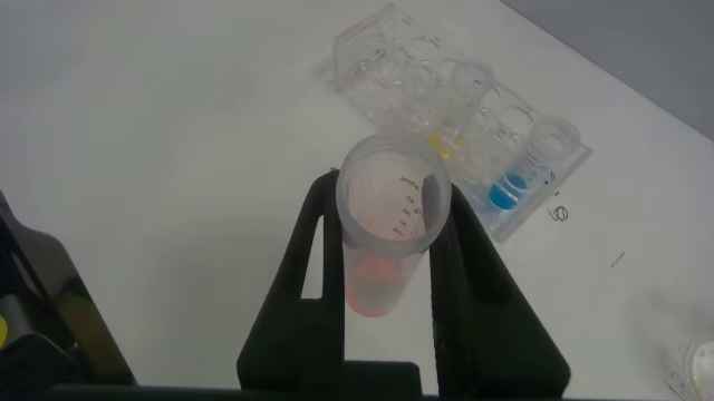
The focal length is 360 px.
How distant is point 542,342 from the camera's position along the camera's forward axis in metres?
0.071

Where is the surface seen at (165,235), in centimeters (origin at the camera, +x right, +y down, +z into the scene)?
(-18.0, 3.0, 34.3)

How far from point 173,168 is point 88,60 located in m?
0.212

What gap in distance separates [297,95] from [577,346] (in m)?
0.369

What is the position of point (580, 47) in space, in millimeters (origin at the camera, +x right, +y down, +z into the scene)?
(269, -187, 427)

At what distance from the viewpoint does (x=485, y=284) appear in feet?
0.277

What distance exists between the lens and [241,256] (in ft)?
1.097

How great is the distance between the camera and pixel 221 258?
33.3 centimetres

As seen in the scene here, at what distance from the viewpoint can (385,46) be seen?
44.8 centimetres

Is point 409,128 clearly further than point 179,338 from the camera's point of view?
Yes

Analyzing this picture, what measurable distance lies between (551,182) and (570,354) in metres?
0.162

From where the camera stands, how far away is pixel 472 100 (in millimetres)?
307

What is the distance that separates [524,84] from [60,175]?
1.696 ft

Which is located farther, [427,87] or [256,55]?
[256,55]

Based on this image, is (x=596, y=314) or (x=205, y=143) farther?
(x=205, y=143)

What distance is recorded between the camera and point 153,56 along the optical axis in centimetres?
44.7

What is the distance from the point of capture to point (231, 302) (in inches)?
12.46

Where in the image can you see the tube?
(385,238)
